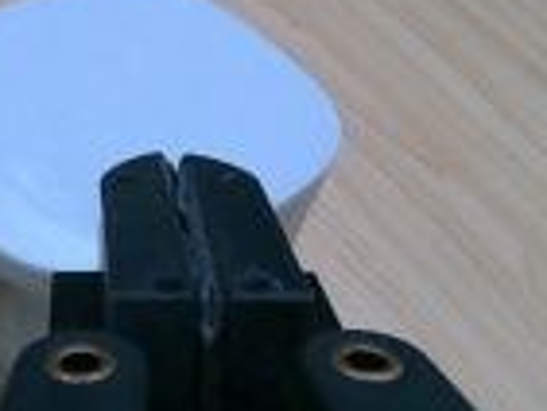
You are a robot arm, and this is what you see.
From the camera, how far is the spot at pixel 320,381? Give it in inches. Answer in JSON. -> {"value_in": 2.8}
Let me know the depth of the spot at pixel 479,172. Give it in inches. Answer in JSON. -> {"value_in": 14.7}
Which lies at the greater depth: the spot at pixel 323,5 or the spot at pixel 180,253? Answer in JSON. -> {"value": "spot at pixel 323,5"}
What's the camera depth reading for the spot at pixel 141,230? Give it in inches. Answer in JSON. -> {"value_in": 3.6}
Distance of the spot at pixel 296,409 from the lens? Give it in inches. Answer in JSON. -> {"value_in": 2.9}
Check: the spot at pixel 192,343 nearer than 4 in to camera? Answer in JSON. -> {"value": true}
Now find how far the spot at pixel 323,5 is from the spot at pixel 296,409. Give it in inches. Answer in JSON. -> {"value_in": 14.7}
